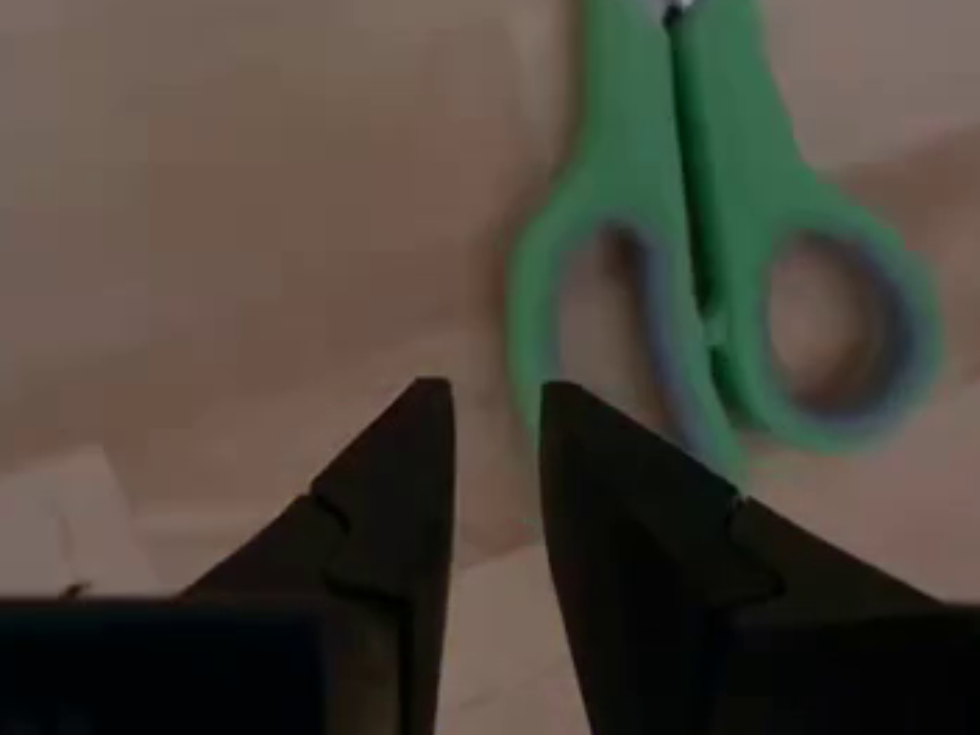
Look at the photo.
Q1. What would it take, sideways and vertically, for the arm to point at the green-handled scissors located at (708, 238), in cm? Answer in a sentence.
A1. Lining up the fingers on the green-handled scissors located at (708, 238) means moving them 3.7 cm right and 1.0 cm up.

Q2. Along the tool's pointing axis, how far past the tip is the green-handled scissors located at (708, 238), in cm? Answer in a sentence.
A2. The remaining forward travel before the fingers are even with the green-handled scissors located at (708, 238) is 4.4 cm.

